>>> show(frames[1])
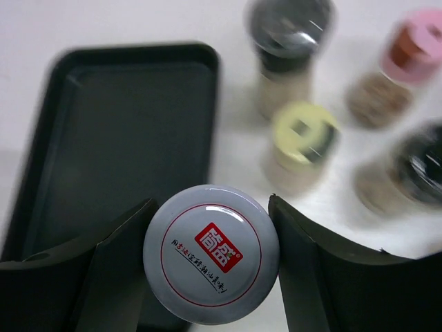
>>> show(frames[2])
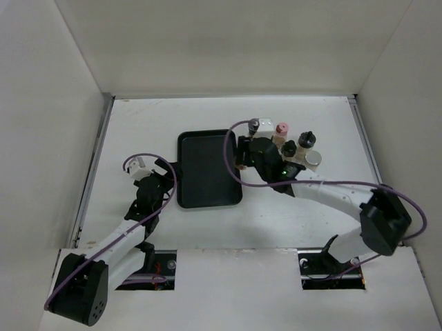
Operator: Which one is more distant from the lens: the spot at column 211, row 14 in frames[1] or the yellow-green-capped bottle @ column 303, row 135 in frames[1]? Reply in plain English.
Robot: The spot at column 211, row 14 in frames[1], by depth.
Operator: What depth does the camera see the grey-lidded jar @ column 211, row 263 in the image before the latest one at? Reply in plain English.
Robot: The depth is 117 millimeters.
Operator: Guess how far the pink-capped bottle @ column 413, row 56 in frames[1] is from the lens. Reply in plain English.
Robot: The depth is 199 millimeters.
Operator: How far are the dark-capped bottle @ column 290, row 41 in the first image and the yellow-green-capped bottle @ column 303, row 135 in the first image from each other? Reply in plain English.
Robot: It's about 67 millimeters.
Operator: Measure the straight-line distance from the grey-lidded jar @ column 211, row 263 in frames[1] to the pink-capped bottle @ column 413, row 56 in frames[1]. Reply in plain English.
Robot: The distance is about 209 millimeters.
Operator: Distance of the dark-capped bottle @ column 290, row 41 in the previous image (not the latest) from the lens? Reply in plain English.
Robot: Roughly 191 millimeters.
